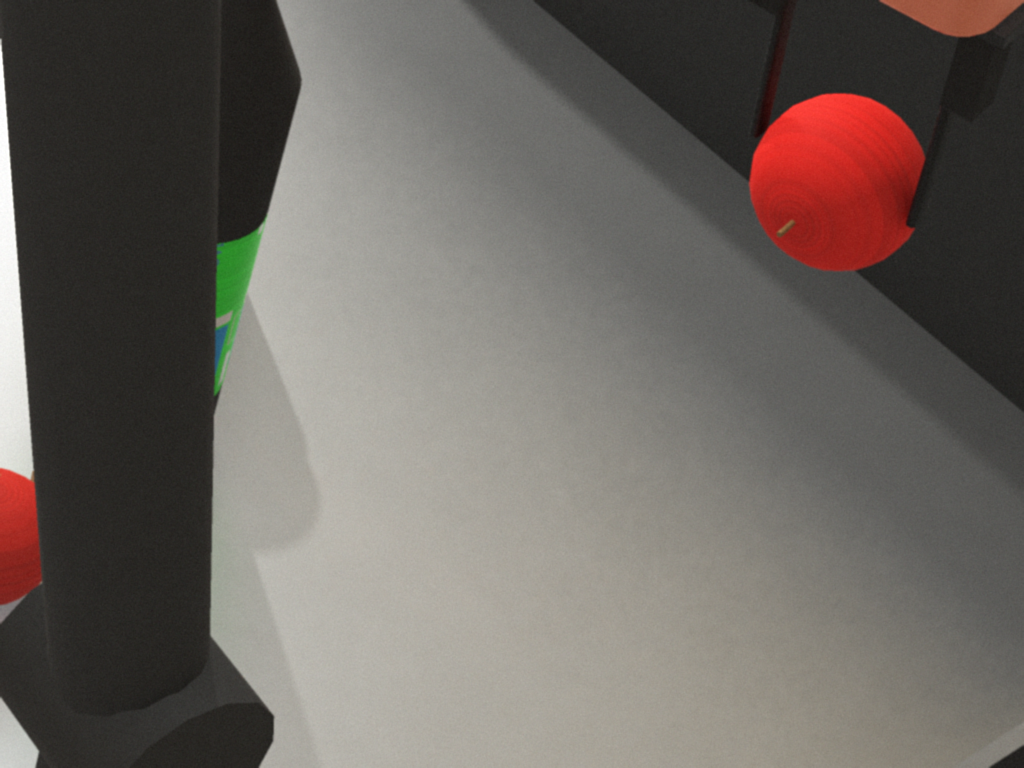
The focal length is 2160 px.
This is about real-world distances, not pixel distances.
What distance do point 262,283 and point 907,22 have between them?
463mm

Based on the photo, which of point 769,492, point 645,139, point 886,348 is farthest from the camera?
point 645,139

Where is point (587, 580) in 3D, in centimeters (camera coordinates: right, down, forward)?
(4.2, 10.9, 119.4)

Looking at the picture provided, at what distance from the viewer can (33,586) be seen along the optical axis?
1.044 metres

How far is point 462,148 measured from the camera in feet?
4.883

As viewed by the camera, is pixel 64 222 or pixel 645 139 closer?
pixel 64 222

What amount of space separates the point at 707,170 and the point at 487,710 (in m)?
0.580

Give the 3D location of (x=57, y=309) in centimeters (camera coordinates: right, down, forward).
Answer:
(-13.2, -2.2, 62.5)

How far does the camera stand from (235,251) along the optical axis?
1.083 metres

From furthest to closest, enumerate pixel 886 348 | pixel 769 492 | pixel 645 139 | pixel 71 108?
1. pixel 645 139
2. pixel 886 348
3. pixel 769 492
4. pixel 71 108

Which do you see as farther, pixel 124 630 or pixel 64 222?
pixel 124 630

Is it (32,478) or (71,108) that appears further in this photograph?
(32,478)

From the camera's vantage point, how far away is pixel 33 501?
1.036 m

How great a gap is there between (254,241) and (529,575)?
0.797 ft

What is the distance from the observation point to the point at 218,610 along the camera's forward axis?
1099 millimetres

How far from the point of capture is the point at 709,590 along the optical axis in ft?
3.991

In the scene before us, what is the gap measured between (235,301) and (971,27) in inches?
18.13

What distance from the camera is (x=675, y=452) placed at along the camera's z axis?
130.2cm

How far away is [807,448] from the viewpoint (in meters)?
1.342

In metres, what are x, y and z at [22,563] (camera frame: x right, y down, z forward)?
(-0.232, 0.085, 1.025)

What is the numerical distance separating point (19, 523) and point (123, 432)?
0.385 m

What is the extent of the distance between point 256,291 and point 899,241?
517mm

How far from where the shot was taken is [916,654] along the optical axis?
1.225 metres
